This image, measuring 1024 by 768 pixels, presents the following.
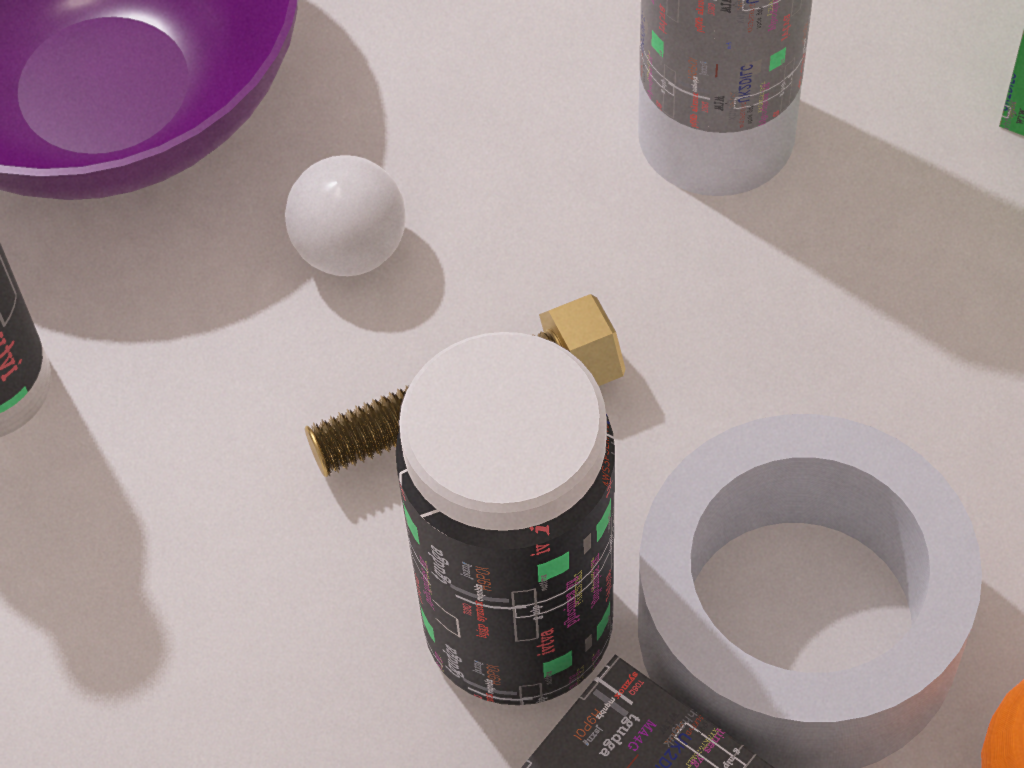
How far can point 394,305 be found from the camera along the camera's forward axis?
0.834 metres

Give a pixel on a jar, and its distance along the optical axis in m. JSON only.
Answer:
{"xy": [510, 515], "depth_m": 0.633}

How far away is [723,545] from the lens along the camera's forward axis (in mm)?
780

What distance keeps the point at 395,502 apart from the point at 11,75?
243 mm

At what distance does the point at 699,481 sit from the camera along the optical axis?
0.739m

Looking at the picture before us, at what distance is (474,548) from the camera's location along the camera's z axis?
0.648 metres

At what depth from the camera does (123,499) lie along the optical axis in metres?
0.798

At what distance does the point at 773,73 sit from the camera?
2.611ft

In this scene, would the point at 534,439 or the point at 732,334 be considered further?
the point at 732,334

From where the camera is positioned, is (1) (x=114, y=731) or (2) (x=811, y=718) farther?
(1) (x=114, y=731)

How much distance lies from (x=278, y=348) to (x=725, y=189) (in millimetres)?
177

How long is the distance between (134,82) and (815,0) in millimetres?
270

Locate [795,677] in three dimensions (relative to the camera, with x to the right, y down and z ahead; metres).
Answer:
(0.088, 0.091, 0.704)

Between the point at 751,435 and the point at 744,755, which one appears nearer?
the point at 744,755

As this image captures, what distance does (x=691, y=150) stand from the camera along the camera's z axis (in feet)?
2.730

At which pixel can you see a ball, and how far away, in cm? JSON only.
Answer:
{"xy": [345, 215], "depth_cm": 80.6}

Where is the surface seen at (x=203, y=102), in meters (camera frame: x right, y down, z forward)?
(-0.119, -0.109, 0.876)

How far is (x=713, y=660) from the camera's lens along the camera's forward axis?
0.708 metres

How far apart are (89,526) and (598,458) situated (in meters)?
0.231
